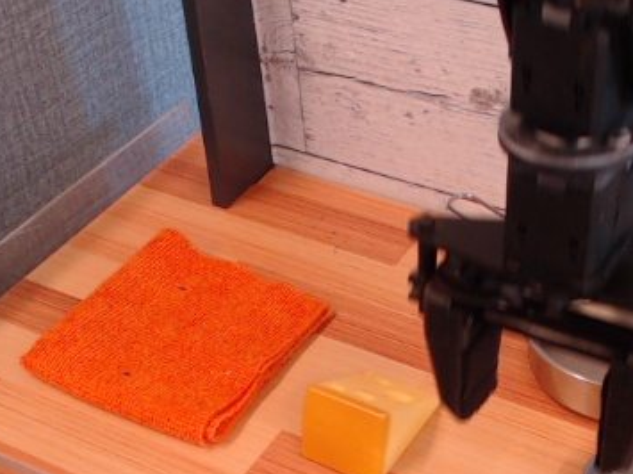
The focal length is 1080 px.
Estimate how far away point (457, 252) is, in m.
0.332
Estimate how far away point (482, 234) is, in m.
0.338
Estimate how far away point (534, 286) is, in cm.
31.8
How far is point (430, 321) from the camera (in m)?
0.346
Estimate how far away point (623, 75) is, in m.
0.277
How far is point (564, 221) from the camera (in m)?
0.302
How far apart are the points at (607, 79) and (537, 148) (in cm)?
2.6
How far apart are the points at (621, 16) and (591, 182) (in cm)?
4.3
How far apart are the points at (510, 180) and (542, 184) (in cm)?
1.0
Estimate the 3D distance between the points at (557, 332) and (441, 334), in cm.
3.8
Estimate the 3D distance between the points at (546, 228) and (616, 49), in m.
0.056
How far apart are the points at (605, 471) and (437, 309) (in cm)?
7.5
